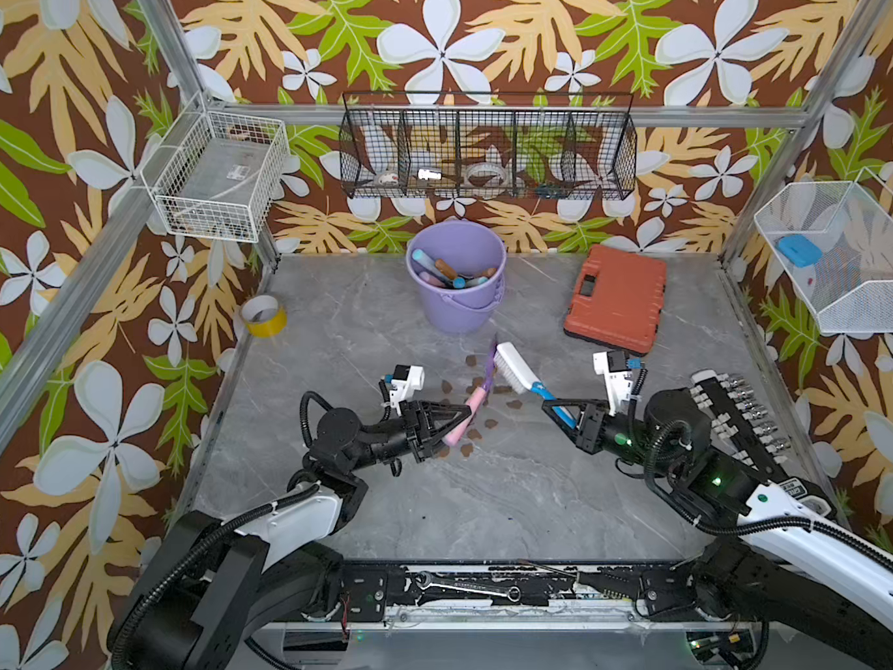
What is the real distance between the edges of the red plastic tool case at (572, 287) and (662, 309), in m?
0.205
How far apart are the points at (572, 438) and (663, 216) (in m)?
0.719
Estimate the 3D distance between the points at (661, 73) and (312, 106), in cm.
66.8
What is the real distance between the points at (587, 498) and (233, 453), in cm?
67.0
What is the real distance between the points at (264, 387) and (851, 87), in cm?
125.4
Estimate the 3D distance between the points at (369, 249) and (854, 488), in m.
1.140
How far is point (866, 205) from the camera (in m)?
0.805
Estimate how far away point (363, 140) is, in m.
0.997
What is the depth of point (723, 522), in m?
0.561
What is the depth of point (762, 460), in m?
0.887
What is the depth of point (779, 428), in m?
0.937
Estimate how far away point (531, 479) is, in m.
0.877
